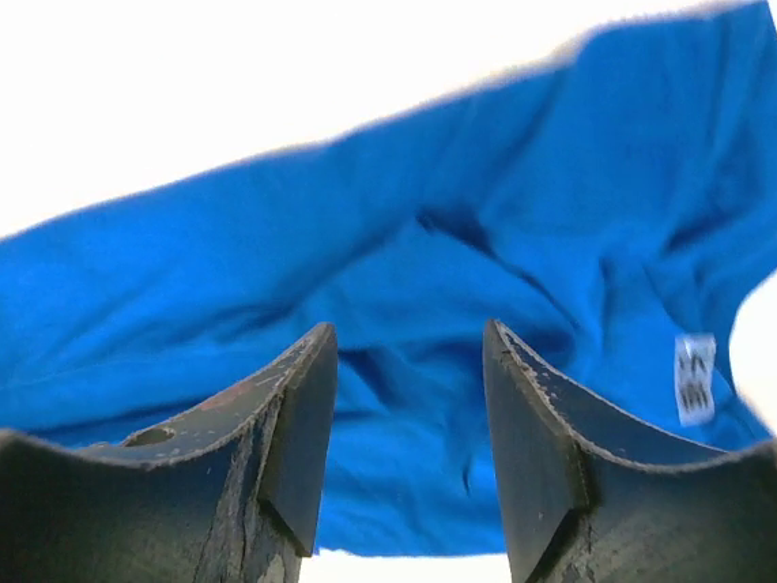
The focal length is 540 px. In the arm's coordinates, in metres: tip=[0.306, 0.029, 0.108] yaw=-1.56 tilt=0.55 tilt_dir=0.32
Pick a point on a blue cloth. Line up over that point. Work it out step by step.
Blue cloth: at (598, 202)
Spot straight below the gripper: (445, 249)
Offset right in the image ≈ 0.054 m
Offset up in the image ≈ 0.026 m
Image right, in the arm's axes = (cos(yaw), sin(yaw)) = (cos(-1.56), sin(-1.56)) = (0.011, -1.000)
Image up, in the arm's axes = (-sin(yaw), cos(yaw)) = (1.000, 0.011)
Move = offset right × image right + offset up × image up = 0.054 × (0.011, -1.000) + 0.026 × (1.000, 0.011) = (0.027, -0.054) m
New position = tip + move = (0.306, 0.029) + (0.027, -0.054) = (0.333, -0.025) m
Length of the move = √(0.027² + (-0.054)²) = 0.060 m
Lined up already (within 0.02 m)? 0.060 ≥ 0.02, so no
